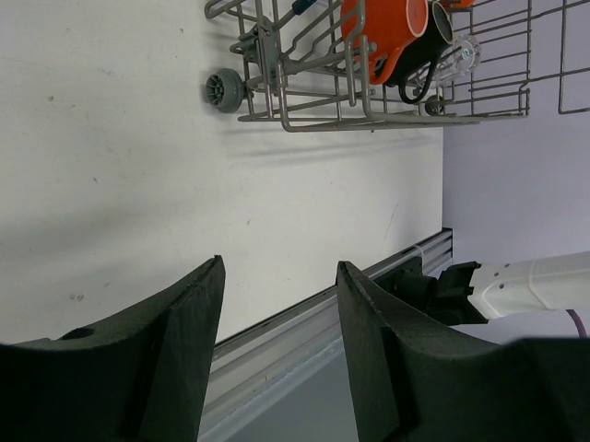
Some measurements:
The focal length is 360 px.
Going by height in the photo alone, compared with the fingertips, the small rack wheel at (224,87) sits higher.
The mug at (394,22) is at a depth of 28.7 centimeters.
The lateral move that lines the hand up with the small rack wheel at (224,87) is 5.2 centimeters to the left.
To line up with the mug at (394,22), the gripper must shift right.
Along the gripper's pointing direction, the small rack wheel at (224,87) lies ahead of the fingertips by 18.7 centimeters.
